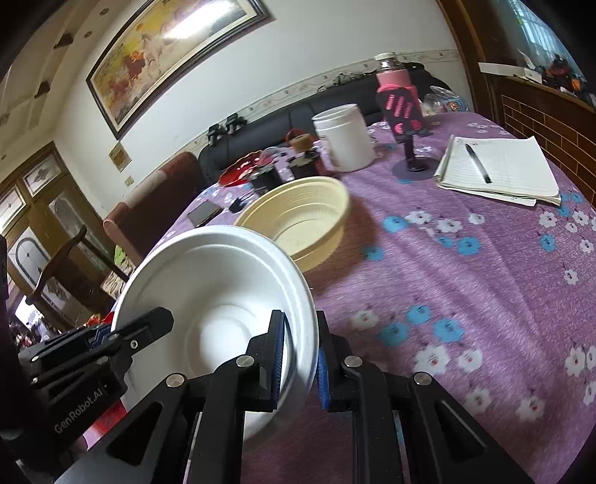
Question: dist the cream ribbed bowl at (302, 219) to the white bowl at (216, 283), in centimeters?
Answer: 18 cm

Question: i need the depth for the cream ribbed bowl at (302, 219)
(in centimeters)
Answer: 31 cm

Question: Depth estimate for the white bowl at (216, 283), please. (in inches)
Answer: 6 in

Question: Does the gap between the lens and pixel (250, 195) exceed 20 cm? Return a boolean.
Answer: True

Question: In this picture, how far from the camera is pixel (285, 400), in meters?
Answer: 0.08 m

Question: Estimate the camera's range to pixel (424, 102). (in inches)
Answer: 32 in

